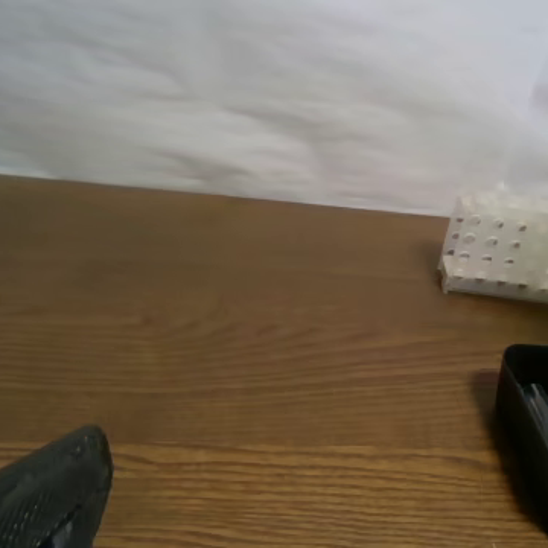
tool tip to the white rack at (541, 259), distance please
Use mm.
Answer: Roughly 436 mm.
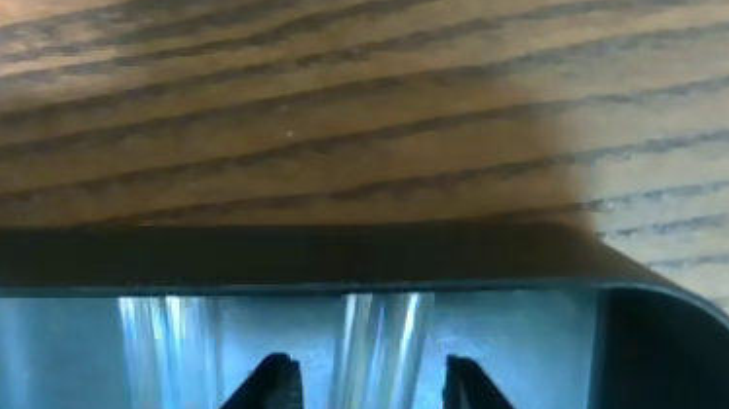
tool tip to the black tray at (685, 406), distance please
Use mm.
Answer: Roughly 53 mm.
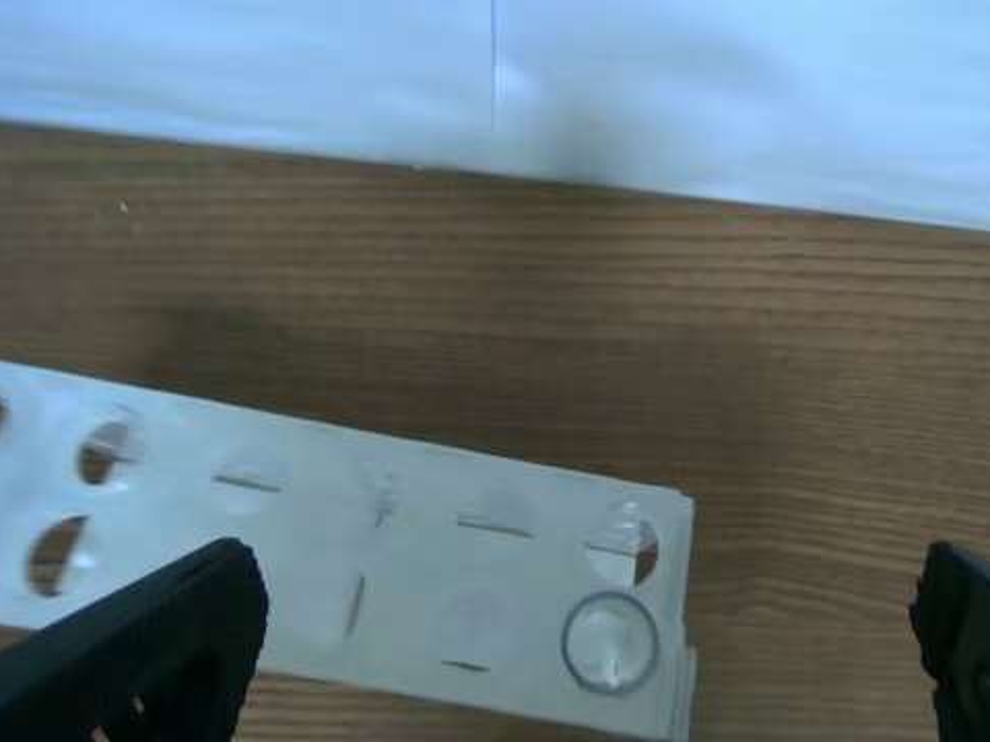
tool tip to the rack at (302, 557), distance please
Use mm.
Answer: Roughly 85 mm.
